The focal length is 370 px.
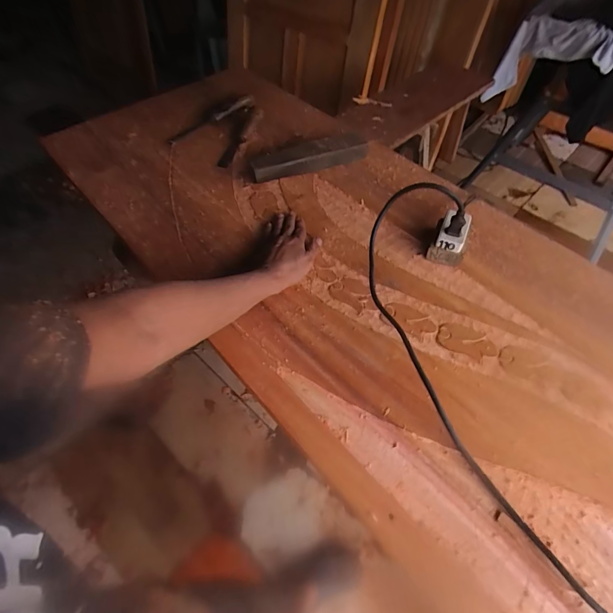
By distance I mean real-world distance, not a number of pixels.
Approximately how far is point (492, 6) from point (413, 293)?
1302 mm

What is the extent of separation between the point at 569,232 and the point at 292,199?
6.221 ft

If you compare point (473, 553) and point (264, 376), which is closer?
point (473, 553)

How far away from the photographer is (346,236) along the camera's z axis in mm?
699

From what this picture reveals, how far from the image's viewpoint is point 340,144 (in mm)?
818

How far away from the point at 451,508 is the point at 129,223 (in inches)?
27.63

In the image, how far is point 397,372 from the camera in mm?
540

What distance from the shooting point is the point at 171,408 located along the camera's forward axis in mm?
1423

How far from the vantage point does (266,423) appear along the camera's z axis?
1.39 m

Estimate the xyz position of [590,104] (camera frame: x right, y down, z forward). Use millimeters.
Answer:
(1064, -755, 1396)

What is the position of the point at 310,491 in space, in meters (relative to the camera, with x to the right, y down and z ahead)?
(0.012, 0.627, 1.264)

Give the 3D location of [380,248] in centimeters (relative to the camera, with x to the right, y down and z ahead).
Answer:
(13.6, -10.5, 68.1)

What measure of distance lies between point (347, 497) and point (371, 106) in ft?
3.13

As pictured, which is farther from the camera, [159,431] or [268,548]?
[159,431]

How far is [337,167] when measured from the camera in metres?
0.81

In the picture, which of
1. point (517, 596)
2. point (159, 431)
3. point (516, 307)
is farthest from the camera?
point (159, 431)

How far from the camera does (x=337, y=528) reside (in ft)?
3.95

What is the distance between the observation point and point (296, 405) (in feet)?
1.69

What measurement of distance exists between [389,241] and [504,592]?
0.52 metres

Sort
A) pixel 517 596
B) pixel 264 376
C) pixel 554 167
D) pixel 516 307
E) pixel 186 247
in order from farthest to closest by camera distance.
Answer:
pixel 554 167 > pixel 186 247 > pixel 516 307 > pixel 264 376 > pixel 517 596

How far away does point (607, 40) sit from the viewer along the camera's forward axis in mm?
1238

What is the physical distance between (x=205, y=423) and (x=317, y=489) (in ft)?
1.56

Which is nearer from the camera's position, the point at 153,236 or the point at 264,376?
the point at 264,376
